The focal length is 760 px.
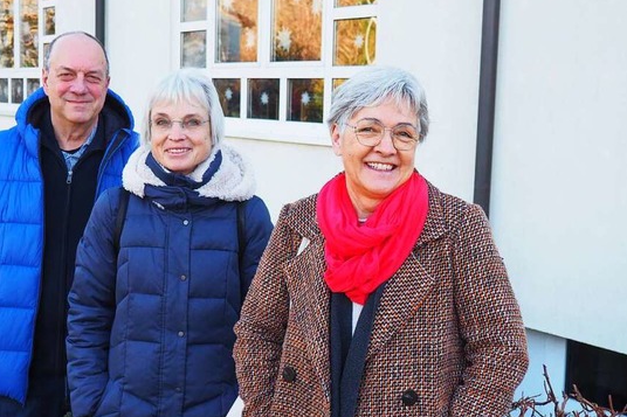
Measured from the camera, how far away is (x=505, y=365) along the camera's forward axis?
184 cm

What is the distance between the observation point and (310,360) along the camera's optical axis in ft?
6.53

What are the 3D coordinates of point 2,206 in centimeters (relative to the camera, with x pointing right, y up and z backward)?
(-118, 1, -286)

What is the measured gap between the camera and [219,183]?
246cm

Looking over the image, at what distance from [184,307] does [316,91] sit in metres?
3.51

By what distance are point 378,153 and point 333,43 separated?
3.70 metres

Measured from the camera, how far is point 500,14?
4.10 meters

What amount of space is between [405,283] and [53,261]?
5.18ft

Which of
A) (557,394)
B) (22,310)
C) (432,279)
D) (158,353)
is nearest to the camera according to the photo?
(432,279)

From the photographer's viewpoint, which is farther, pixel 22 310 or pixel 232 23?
pixel 232 23

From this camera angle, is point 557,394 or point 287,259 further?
point 557,394

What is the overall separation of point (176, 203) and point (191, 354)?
0.48m

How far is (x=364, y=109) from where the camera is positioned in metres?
1.95

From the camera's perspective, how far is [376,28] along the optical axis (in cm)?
510

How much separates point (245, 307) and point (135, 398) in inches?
22.0

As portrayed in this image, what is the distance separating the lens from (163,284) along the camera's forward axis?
7.88 feet

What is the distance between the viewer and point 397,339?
6.22 feet

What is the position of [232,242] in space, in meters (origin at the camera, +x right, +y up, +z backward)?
(-0.26, -0.11, -2.45)

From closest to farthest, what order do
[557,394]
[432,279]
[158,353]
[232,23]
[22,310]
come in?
[432,279], [158,353], [22,310], [557,394], [232,23]

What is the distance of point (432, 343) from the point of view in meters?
1.90

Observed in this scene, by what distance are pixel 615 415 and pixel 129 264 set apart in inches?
72.5

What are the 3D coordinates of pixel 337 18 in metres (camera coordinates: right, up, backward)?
(0.17, 1.37, -5.43)

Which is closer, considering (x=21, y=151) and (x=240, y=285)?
(x=240, y=285)
